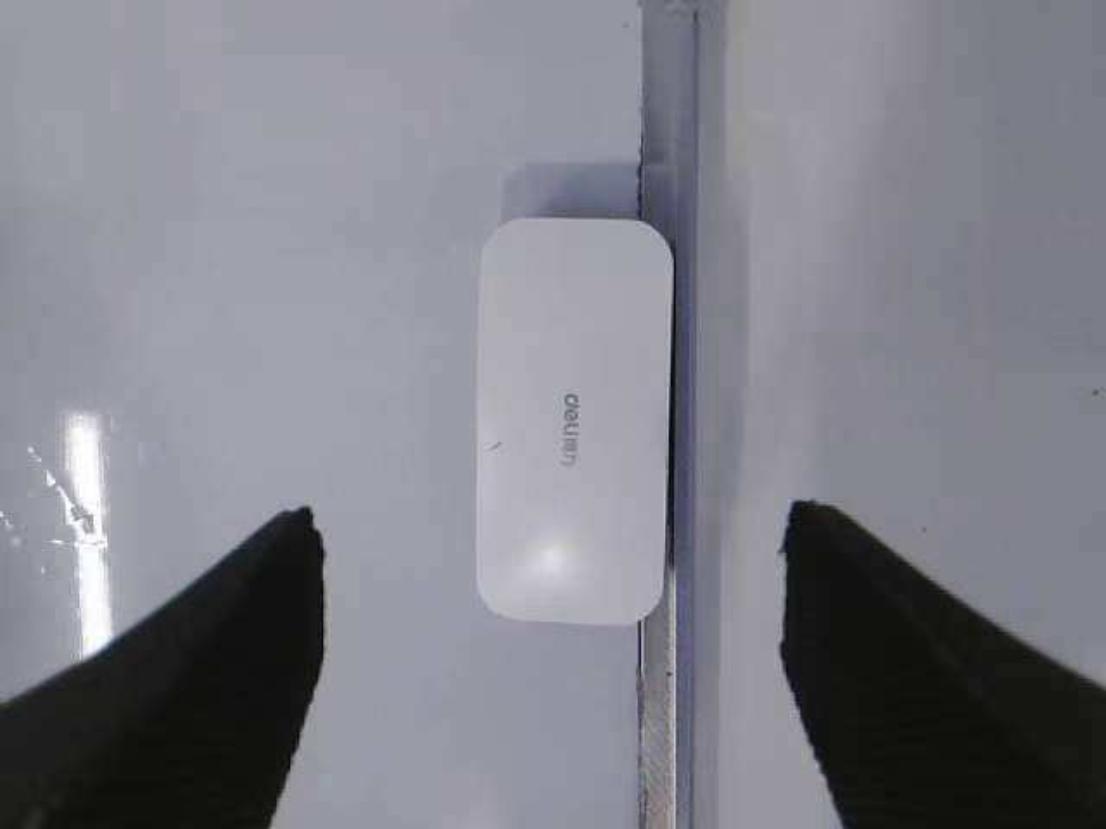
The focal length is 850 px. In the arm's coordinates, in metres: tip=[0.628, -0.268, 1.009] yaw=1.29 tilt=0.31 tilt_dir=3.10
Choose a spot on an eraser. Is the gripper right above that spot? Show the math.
Eraser: pixel (574, 423)
Where the gripper would land: (575, 408)
Gap right in the picture ≈ -0.001 m
Gap up in the picture ≈ -0.004 m
Picture right, in the arm's axes = (cos(yaw), sin(yaw)) = (cos(1.29), sin(1.29)) = (0.277, 0.961)
Picture up, in the arm's axes = (-sin(yaw), cos(yaw)) = (-0.961, 0.277)
Move = gap right × picture right + gap up × picture up = -0.001 × (0.277, 0.961) + (-0.004) × (-0.961, 0.277) = (0.004, -0.002) m
New position = tip + move = (0.628, -0.268) + (0.004, -0.002) = (0.632, -0.270) m
Distance to move = √(0.004² + (-0.002)²) = 0.004 m
Lined up (within 0.02 m)? 0.004 < 0.02, so yes
